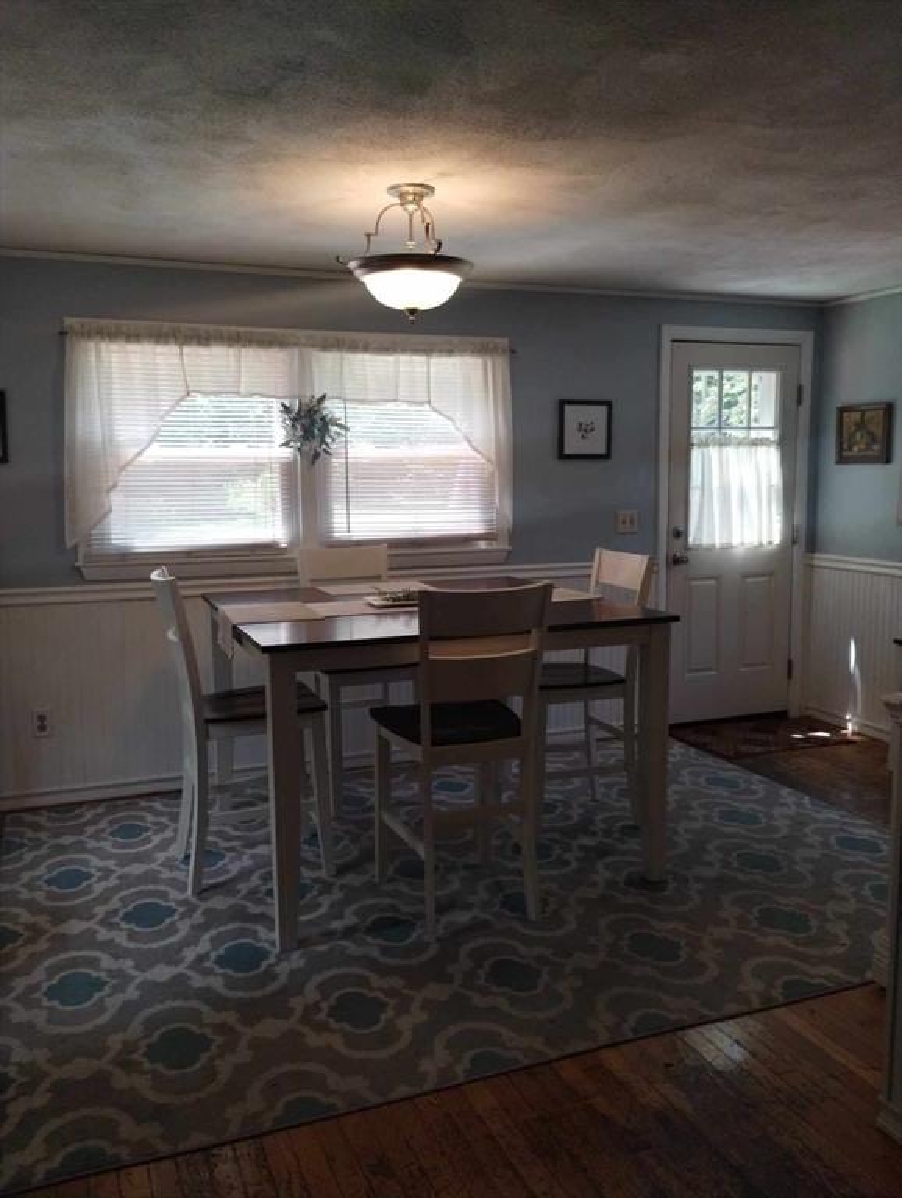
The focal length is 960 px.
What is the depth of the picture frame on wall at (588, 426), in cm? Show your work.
Endpoints: (585, 399), (586, 460)
Physical size ≈ 29.7 cm
Apparent size = √((586 - 585)² + (460 - 399)²) = 61 px
Distance from the camera = focal length × physical size / apparent size = 960 × 29.7 / 61 = 467.4 cm
